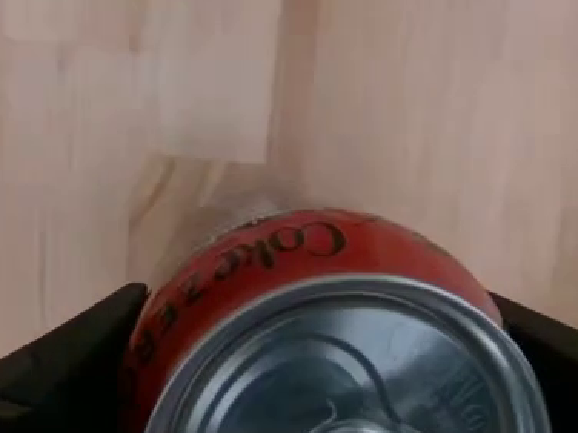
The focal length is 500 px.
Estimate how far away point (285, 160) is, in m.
0.181
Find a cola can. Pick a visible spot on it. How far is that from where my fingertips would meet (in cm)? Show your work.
Where the fingertips would meet: at (308, 301), depth ≈ 10.9 cm
Cola can: at (328, 373), depth ≈ 6.8 cm
Forward = object depth - fingertip depth = 6.8 - 10.9 = -4.1 cm
Right of the fingertips ≈ -0.1 cm
Down from the fingertips ≈ 0.3 cm
Total distance = √(forward² + right² + down²) = √((-4.1)² + (-0.1)² + 0.3²) = 4.1 cm
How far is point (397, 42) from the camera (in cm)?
18.0
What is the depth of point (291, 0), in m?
0.174
